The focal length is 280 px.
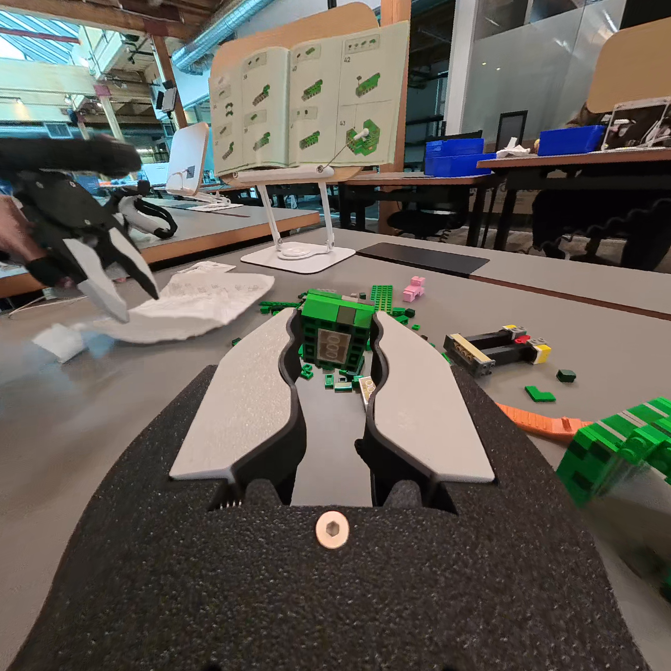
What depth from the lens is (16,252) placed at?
27.2cm

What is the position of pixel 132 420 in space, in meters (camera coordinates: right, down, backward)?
(-0.174, 0.073, -0.241)

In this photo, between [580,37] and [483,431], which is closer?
[483,431]

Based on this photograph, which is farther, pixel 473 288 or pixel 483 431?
pixel 473 288

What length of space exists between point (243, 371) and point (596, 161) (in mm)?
1693

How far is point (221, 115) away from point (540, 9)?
12.964 ft

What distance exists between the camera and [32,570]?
0.153 m

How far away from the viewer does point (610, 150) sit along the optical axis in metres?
1.171

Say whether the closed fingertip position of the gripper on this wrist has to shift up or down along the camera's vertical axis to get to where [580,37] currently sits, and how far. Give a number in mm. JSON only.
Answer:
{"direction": "up", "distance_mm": 2626}

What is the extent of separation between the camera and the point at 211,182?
3.553 meters

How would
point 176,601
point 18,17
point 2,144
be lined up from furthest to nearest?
point 18,17 → point 2,144 → point 176,601

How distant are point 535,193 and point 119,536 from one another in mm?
4390

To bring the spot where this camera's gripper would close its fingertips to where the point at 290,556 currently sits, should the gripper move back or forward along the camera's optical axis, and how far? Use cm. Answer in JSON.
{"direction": "back", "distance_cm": 9.7}

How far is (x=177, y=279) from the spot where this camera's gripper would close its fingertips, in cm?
43.6

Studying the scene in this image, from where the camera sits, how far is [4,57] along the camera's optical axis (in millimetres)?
4392

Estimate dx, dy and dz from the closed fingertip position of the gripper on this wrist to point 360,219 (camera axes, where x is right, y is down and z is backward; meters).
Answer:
(0.224, -1.029, -2.390)

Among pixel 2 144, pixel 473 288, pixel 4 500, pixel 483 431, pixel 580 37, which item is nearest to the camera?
pixel 483 431

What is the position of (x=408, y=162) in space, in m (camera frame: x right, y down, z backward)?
(1.080, -2.555, -4.154)

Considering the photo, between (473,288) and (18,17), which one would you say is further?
(18,17)

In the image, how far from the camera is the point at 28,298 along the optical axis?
503mm

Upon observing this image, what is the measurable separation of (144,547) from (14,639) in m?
0.173

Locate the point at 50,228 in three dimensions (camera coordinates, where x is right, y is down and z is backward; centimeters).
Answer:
(-26.3, -9.9, -26.0)

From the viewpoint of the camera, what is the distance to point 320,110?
46.6 cm

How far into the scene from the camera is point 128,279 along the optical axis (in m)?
0.571

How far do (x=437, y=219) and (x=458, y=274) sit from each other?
1925 millimetres

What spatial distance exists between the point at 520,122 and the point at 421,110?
243.2 cm

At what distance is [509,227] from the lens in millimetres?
1775
